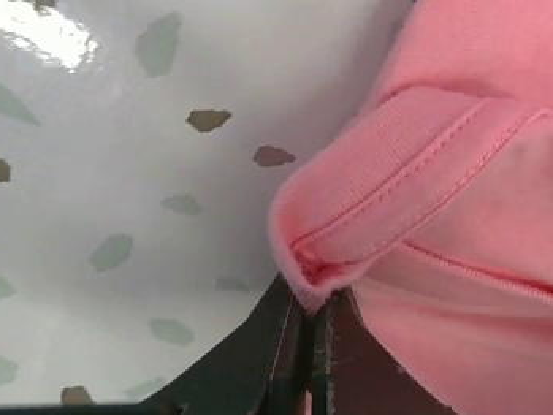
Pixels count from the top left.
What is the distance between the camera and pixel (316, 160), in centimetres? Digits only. 12.1
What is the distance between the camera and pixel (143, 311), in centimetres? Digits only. 15.4
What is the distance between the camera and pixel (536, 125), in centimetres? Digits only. 11.4
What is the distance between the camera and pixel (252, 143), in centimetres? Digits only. 13.7
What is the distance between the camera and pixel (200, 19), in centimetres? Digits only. 12.5
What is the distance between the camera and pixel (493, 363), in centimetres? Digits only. 15.6
